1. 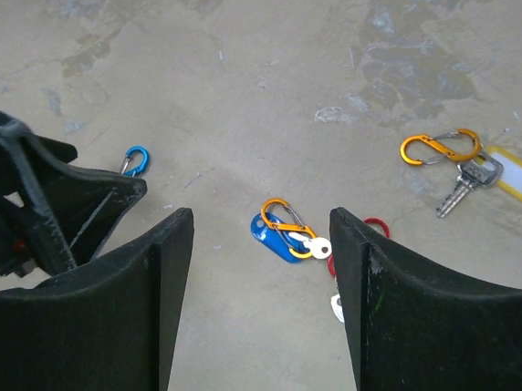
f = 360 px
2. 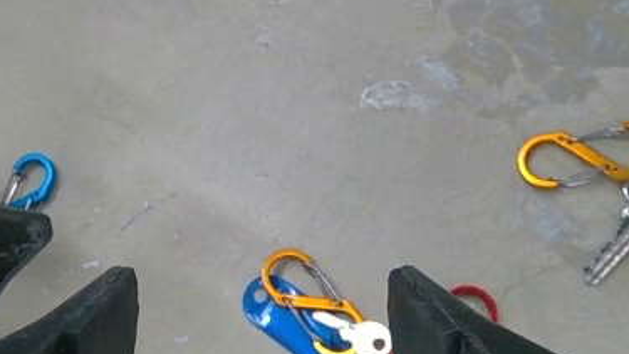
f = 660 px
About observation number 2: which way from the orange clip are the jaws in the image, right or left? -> left
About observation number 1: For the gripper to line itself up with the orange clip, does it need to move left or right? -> right
